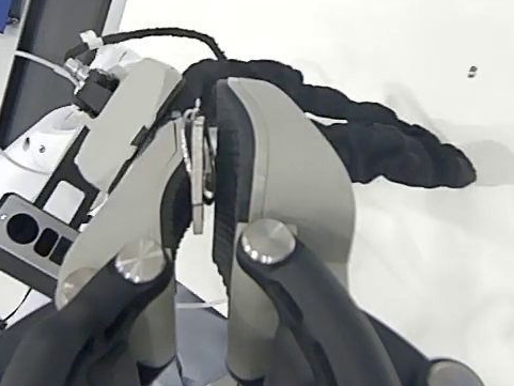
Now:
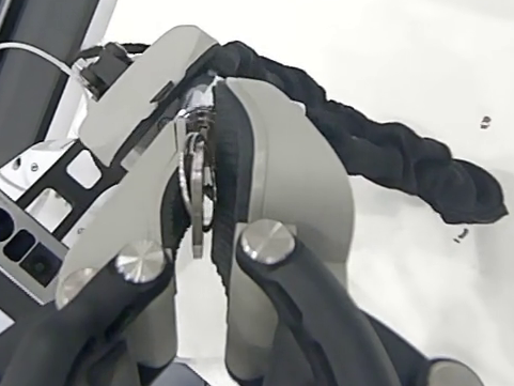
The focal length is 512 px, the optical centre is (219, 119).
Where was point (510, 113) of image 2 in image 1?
[492, 63]
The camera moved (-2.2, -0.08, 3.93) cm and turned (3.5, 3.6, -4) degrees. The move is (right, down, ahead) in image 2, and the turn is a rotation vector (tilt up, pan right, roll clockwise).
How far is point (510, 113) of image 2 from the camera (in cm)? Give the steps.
Match in image 1: (492, 63)
Lens distortion: too large to triangulate
Depth by eye ≈ 36.0 cm
